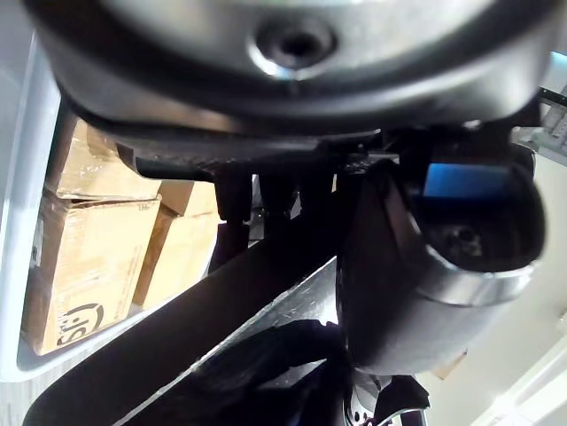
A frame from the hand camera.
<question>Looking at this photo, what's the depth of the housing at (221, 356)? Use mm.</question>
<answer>84mm</answer>
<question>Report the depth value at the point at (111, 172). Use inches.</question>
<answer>13.5in</answer>
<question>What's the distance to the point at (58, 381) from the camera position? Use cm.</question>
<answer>7.1cm</answer>
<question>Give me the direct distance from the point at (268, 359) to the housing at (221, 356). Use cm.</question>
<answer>2.1cm</answer>
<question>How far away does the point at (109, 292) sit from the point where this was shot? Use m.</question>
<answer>0.432m</answer>
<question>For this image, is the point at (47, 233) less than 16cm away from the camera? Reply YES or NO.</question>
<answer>NO</answer>
